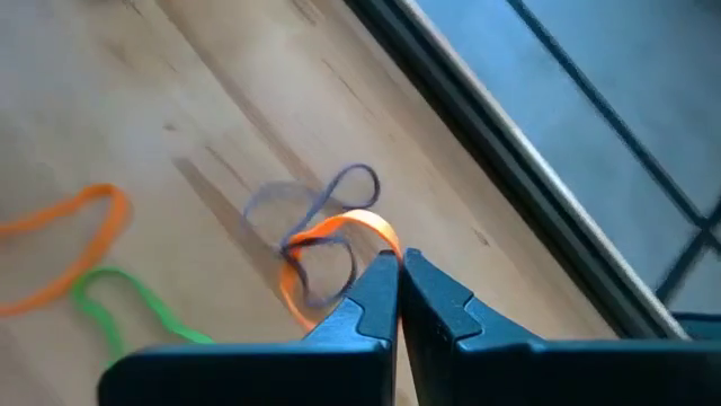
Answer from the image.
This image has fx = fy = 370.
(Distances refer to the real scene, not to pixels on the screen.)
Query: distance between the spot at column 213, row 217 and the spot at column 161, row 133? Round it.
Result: 2 in.
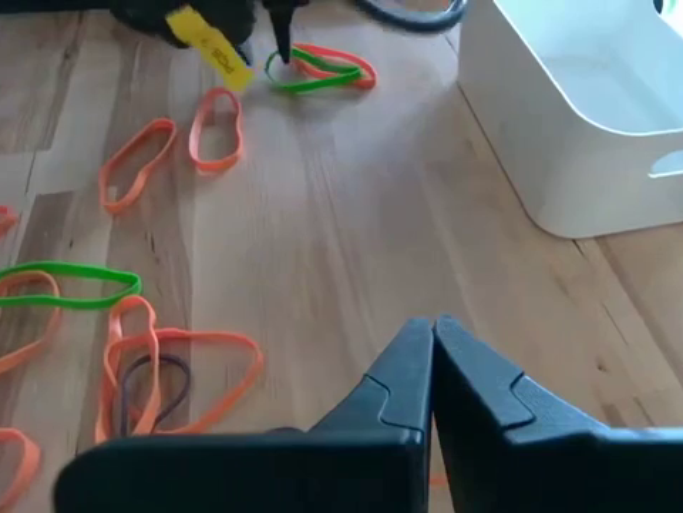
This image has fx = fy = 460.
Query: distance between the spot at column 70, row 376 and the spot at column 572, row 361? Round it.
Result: 9 in.
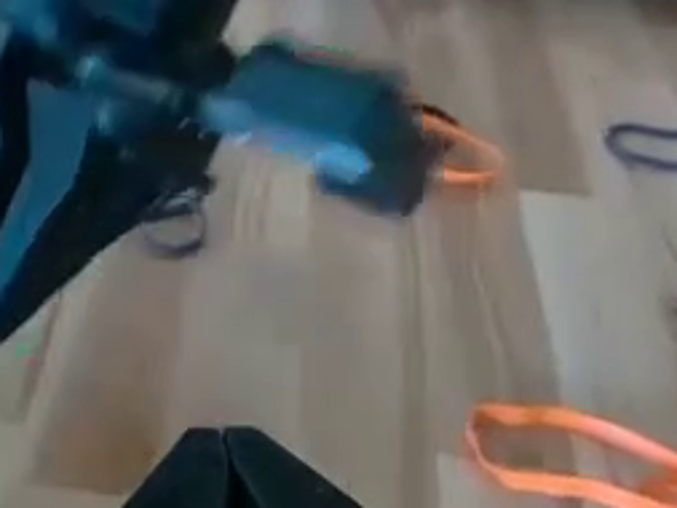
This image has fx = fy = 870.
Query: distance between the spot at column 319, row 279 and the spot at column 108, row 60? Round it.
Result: 6 in.
